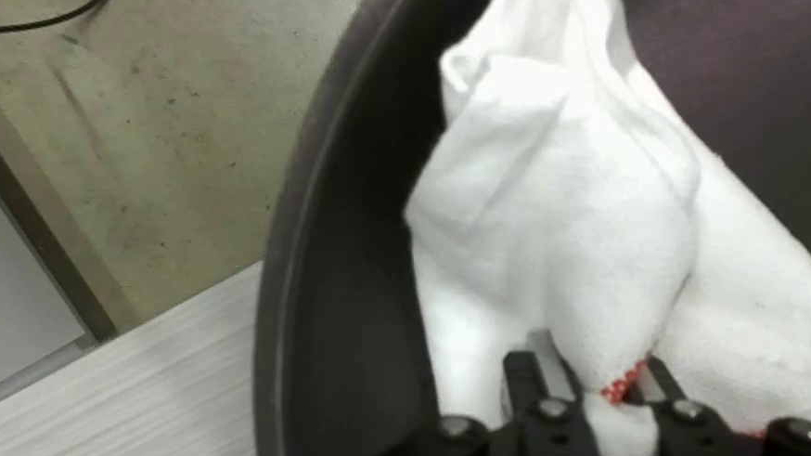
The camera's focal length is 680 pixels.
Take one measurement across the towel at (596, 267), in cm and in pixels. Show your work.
Actual span ≈ 8.5 cm
Endpoints: (437, 391), (727, 167)
Span in the image = √((727 - 437)² + (391 - 167)²) = 366 px
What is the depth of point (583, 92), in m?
0.140
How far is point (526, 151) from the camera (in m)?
0.143
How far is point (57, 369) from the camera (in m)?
0.207
